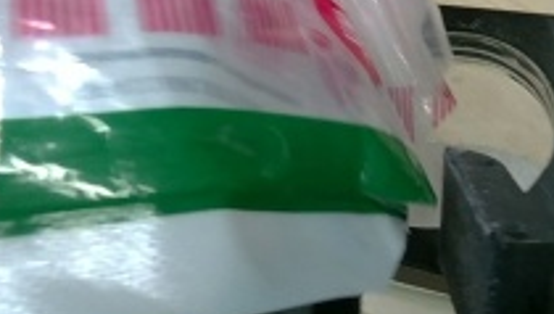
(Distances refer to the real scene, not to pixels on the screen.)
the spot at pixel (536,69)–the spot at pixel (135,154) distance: 10.7 cm
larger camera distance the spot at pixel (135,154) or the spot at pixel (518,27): the spot at pixel (518,27)
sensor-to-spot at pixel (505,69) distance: 14.6 cm
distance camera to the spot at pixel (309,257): 7.1 cm
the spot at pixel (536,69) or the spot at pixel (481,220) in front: the spot at pixel (481,220)
